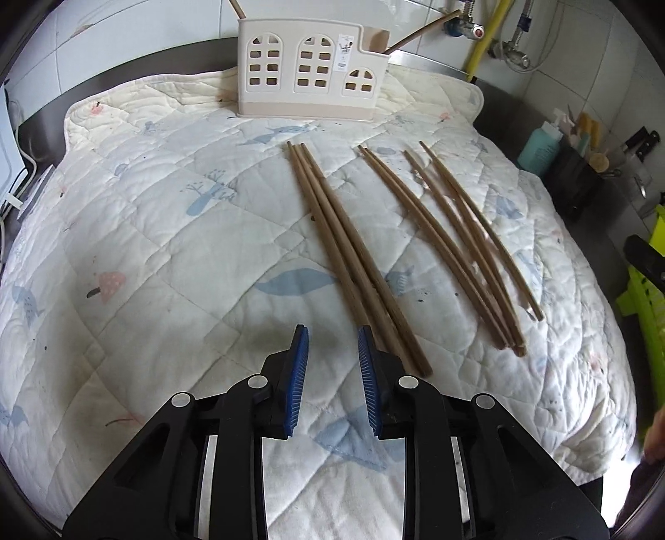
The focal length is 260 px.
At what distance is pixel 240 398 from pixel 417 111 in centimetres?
48.2

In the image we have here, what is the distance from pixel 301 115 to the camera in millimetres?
294

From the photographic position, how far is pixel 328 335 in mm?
138

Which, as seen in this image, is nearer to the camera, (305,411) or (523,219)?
(305,411)

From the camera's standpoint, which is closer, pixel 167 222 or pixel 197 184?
pixel 167 222

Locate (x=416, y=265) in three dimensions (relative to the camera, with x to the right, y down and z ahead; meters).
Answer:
(0.057, -0.002, 0.175)

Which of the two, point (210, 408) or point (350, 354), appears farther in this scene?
point (350, 354)

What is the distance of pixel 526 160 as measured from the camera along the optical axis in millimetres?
375

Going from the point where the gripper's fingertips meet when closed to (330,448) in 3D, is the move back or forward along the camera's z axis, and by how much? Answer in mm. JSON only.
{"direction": "back", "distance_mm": 28}

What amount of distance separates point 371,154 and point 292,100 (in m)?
0.134

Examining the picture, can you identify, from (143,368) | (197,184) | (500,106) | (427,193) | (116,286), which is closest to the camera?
(143,368)

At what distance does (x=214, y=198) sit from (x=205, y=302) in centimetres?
9.3

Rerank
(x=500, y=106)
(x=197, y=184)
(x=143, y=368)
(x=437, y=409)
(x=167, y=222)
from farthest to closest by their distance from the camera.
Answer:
(x=500, y=106), (x=197, y=184), (x=167, y=222), (x=143, y=368), (x=437, y=409)

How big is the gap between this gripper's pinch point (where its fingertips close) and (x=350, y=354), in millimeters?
15

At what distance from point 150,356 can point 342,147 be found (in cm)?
26.0

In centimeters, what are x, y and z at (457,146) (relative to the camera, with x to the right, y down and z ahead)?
(18.7, -18.7, 32.9)

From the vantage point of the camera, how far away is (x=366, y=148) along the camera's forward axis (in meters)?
0.259

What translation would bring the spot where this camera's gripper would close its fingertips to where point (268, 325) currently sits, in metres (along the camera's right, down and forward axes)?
(-0.036, -0.003, 0.005)

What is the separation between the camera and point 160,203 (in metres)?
0.173

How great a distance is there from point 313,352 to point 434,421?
0.082 meters

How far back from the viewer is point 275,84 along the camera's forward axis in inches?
9.99

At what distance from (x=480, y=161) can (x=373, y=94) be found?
0.606 feet

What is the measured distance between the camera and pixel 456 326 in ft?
0.499

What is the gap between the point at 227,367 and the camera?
0.118m

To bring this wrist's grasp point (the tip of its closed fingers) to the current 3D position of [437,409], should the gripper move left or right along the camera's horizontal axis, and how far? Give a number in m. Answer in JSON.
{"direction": "right", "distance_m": 0.030}

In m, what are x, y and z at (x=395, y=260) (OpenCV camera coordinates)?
(0.042, -0.005, 0.175)

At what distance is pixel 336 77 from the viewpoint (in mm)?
256
